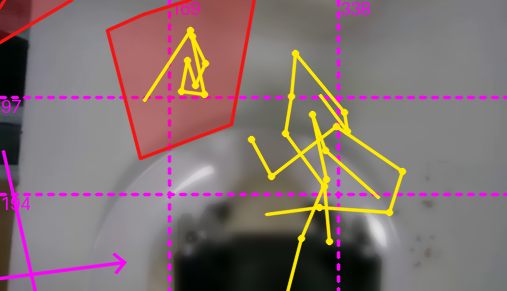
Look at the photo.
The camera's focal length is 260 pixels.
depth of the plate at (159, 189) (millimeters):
254
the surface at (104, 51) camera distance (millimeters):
274
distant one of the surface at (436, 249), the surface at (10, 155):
surface at (10, 155)
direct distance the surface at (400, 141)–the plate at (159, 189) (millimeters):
269
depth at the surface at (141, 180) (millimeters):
248
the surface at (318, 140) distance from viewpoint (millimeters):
290
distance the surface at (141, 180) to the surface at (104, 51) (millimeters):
146
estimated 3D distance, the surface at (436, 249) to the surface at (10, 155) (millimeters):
1004
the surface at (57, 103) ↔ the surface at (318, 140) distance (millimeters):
278
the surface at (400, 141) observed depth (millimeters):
299
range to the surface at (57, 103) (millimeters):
267
